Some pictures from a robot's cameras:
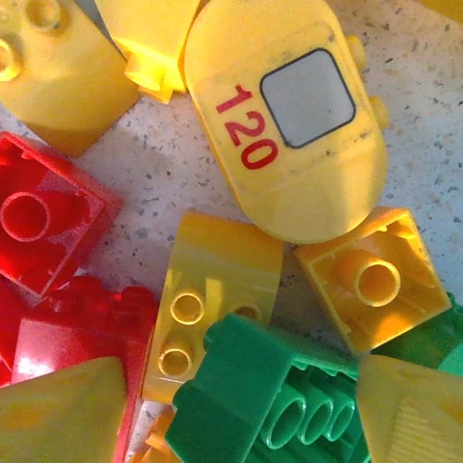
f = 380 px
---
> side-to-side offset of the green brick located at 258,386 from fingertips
0.3 centimetres right
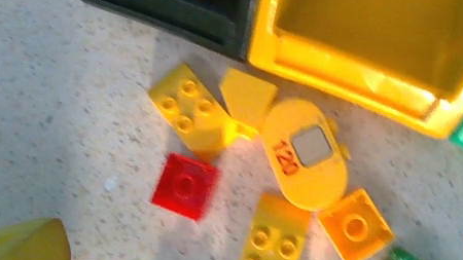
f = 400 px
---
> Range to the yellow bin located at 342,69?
22.3 centimetres
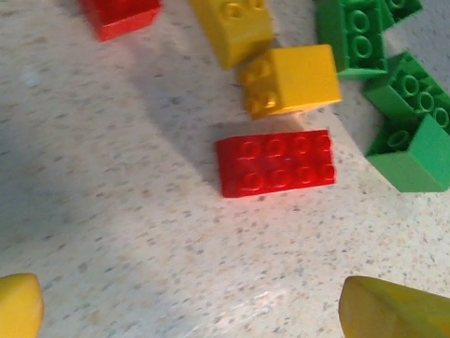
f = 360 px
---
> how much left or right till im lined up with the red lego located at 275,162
4.5 centimetres right
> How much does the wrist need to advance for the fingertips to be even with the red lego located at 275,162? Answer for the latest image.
10.4 centimetres
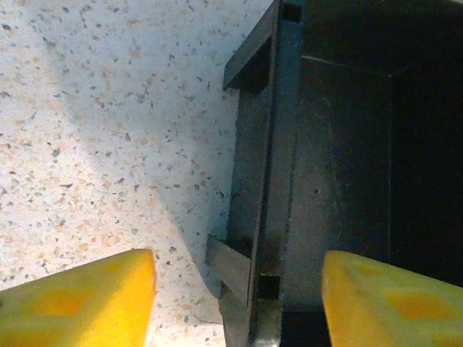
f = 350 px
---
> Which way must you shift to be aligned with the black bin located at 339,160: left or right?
Right
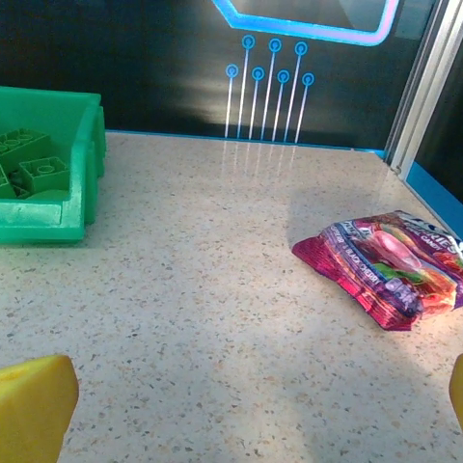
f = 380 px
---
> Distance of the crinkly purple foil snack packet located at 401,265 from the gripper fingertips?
22.8 centimetres
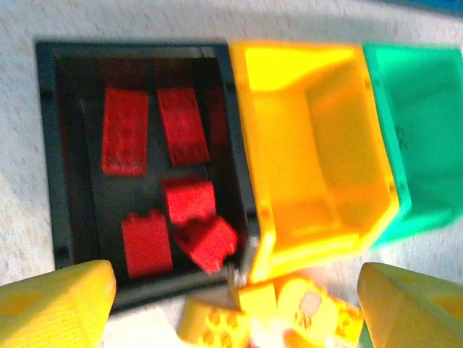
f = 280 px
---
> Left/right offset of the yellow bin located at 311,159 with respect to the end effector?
7.8 centimetres right
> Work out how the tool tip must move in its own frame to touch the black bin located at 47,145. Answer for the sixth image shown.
10.6 centimetres left, 1.6 centimetres up, 7.7 centimetres forward
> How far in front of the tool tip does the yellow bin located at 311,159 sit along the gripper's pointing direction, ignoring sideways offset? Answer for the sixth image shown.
20.2 centimetres
